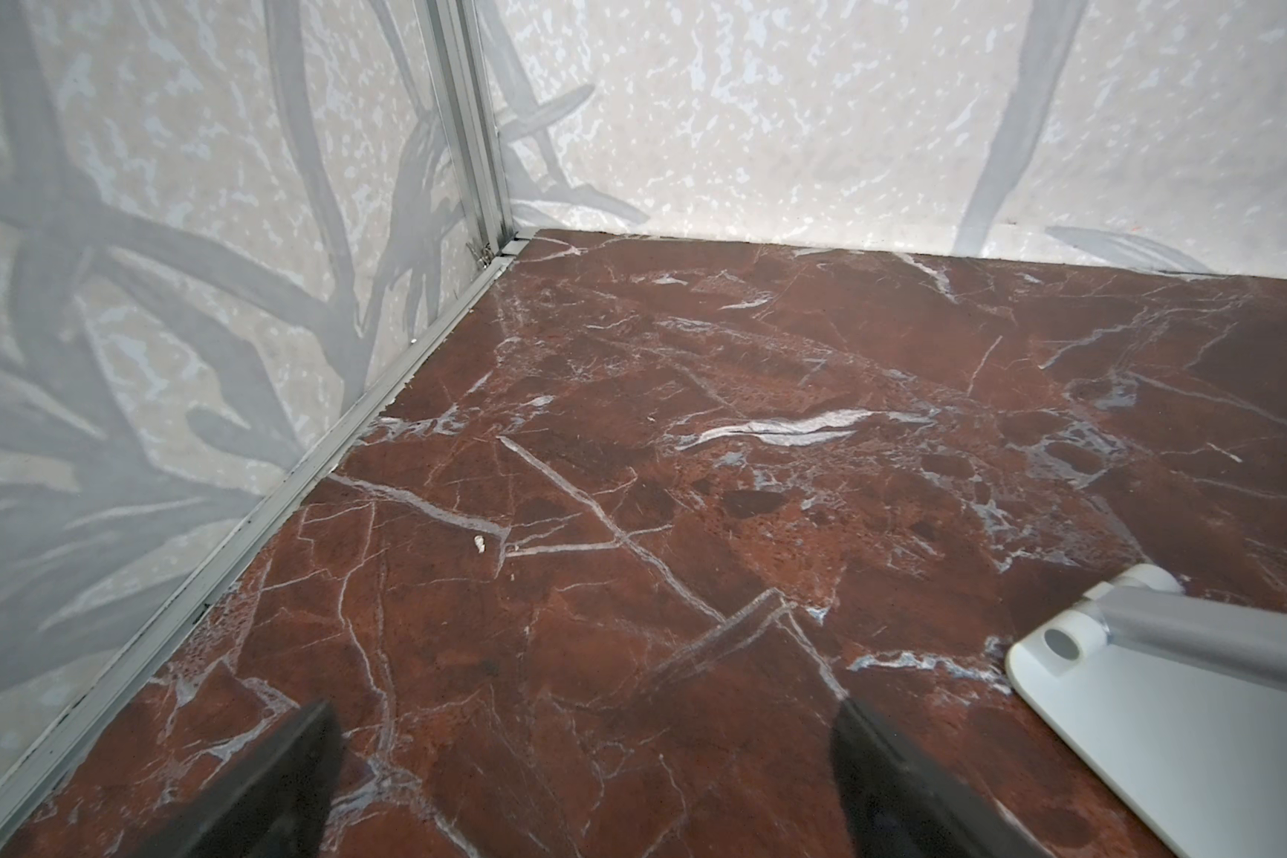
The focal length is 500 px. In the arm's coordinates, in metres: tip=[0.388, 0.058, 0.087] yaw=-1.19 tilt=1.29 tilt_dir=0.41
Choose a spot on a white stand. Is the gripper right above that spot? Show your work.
White stand: at (1131, 670)
Going straight down, the gripper lands at: (608, 838)
Offset right in the image: about 0.153 m
Offset up in the image: about 0.028 m
Image right, in the arm's axes = (cos(yaw), sin(yaw)) = (cos(-1.19), sin(-1.19)) = (0.372, -0.928)
Image up, in the arm's axes = (-sin(yaw), cos(yaw)) = (0.928, 0.372)
Move = offset right * image right + offset up * image up = 0.153 * (0.372, -0.928) + 0.028 * (0.928, 0.372) = (0.083, -0.132) m
New position = tip + move = (0.388, 0.058) + (0.083, -0.132) = (0.471, -0.074) m
Length of the move = sqrt(0.083^2 + (-0.132)^2) = 0.156 m
Lined up (within 0.02 m)? 0.156 >= 0.02, so no
